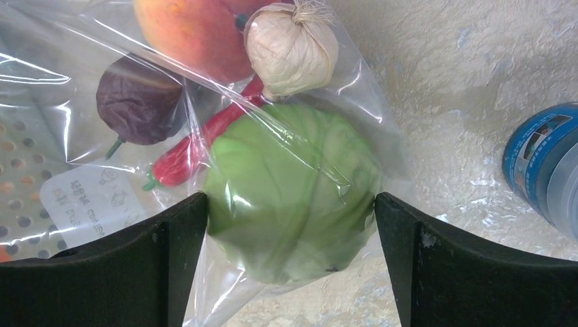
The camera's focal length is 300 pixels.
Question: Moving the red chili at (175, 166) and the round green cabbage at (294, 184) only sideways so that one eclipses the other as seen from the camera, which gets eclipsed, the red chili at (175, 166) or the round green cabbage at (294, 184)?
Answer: the red chili

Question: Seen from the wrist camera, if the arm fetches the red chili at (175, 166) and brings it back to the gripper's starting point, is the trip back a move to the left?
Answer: no

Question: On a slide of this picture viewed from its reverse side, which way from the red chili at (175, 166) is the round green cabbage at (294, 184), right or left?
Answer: left

